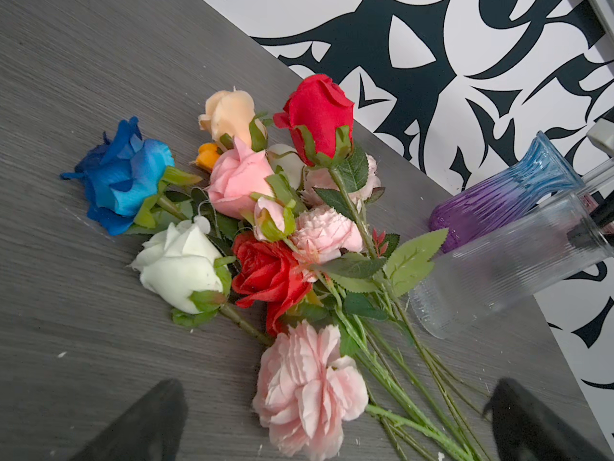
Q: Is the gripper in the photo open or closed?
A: It is open.
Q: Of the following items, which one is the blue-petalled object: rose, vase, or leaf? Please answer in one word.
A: Rose
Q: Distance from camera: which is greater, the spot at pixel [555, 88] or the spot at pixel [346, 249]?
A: the spot at pixel [555, 88]
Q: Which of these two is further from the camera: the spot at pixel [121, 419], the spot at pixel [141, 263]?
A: the spot at pixel [141, 263]
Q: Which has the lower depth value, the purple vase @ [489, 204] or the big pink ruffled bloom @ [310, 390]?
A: the big pink ruffled bloom
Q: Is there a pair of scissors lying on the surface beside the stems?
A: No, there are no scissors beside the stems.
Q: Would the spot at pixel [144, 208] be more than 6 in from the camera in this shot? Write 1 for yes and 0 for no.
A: 1
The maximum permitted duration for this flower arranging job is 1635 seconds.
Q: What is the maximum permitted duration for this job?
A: The maximum permitted duration for this job is 1635 seconds.
